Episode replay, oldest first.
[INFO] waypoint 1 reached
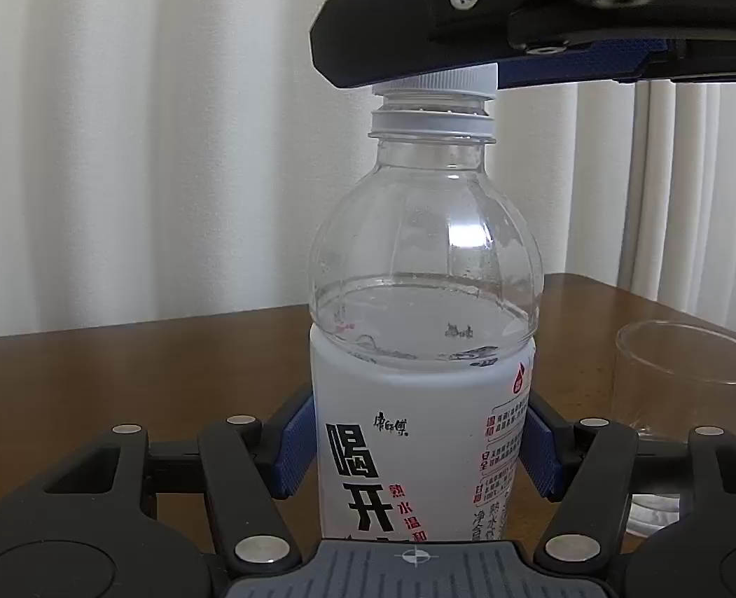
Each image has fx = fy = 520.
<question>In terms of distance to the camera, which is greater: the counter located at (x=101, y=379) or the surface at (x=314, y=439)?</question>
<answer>The counter located at (x=101, y=379).</answer>
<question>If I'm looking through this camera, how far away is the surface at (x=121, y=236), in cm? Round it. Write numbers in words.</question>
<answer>Forty-six centimetres.</answer>
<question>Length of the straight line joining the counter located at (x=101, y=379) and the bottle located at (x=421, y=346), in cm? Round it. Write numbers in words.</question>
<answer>Thirty-four centimetres.</answer>
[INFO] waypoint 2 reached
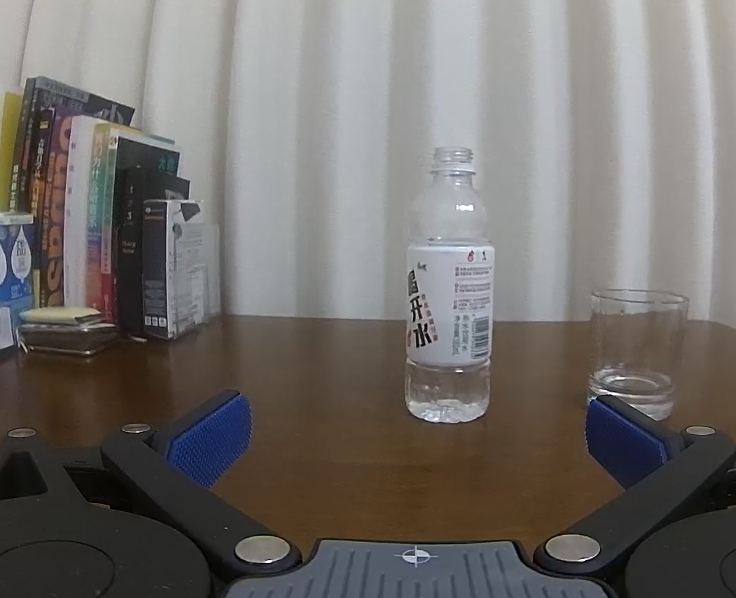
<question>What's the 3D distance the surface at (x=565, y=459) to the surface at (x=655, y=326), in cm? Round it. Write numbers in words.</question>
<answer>Eleven centimetres.</answer>
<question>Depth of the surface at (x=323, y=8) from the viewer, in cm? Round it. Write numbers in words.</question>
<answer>Sixty-six centimetres.</answer>
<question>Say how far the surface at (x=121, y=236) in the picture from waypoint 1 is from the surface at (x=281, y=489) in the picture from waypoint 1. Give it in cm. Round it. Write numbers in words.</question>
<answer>Forty-three centimetres.</answer>
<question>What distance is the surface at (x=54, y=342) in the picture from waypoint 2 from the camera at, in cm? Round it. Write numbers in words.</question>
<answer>Forty-four centimetres.</answer>
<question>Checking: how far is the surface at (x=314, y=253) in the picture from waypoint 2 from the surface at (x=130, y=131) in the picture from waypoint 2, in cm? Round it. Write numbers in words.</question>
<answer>Twenty-nine centimetres.</answer>
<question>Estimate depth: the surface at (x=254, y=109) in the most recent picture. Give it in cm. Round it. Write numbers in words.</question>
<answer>Sixty-six centimetres.</answer>
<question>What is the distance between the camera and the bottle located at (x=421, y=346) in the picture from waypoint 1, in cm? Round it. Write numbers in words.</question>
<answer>Eleven centimetres.</answer>
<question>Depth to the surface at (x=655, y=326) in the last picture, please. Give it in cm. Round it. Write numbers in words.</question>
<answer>Thirty centimetres.</answer>
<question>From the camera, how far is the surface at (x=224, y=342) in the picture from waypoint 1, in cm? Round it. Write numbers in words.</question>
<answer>Forty-four centimetres.</answer>
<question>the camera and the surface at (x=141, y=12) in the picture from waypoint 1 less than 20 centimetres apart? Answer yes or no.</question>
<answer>No.</answer>
